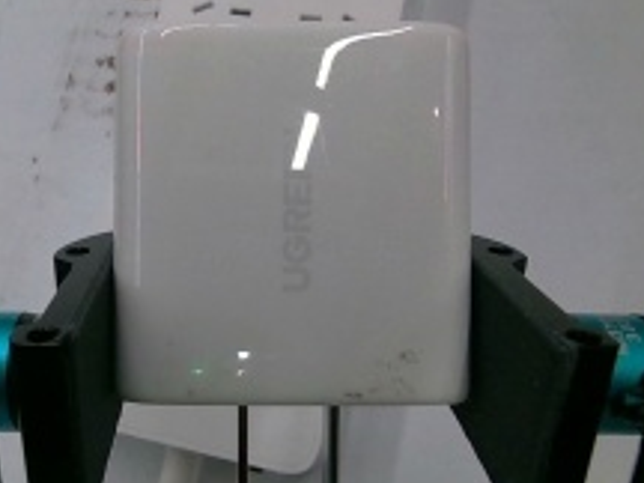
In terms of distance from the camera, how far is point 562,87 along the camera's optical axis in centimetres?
25.4

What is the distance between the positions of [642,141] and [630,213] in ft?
0.090

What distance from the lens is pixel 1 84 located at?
10.21 inches

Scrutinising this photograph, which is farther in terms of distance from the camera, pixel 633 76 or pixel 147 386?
pixel 633 76

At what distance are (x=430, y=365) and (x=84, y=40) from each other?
232 mm

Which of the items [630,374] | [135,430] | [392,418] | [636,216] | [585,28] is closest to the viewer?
[630,374]

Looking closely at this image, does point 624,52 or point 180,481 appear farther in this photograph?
point 624,52

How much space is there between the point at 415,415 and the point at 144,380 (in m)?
0.148

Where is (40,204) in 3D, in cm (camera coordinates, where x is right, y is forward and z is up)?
(-11.1, 24.3, 1.5)

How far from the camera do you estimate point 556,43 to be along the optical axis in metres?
0.259

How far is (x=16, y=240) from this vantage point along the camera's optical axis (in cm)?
23.9

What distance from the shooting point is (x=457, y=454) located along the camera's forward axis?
0.214 metres

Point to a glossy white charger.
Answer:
(287, 216)

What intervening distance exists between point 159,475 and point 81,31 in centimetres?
18.4

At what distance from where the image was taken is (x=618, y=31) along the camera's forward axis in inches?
10.25

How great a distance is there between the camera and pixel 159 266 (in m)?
0.086

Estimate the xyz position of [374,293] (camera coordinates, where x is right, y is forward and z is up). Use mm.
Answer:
(7, 88, -7)

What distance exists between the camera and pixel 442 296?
0.091 metres
